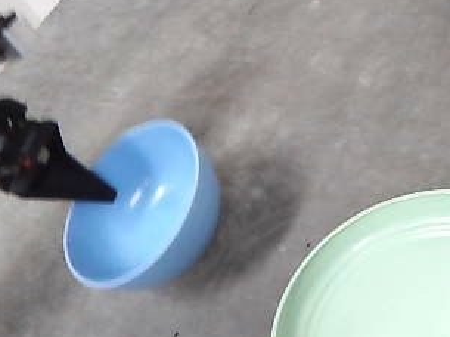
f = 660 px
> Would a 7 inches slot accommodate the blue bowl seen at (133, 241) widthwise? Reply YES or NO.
YES.
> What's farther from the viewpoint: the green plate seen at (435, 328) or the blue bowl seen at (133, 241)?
blue bowl
